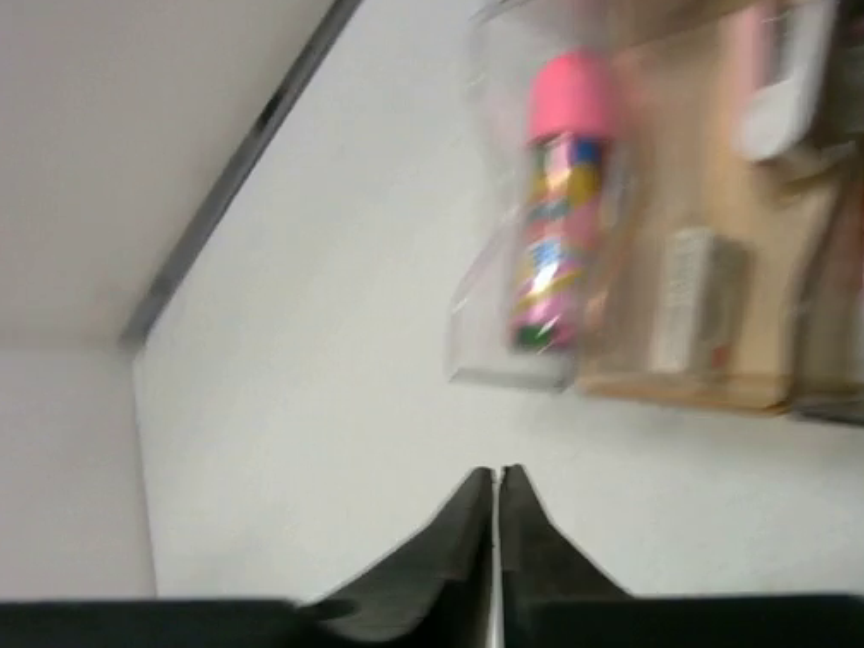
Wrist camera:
The true length of the pink highlighter at (571, 134), not its pixel size, is 126 mm.
Looking through the camera, the pink highlighter at (571, 134) is about 284 mm away.
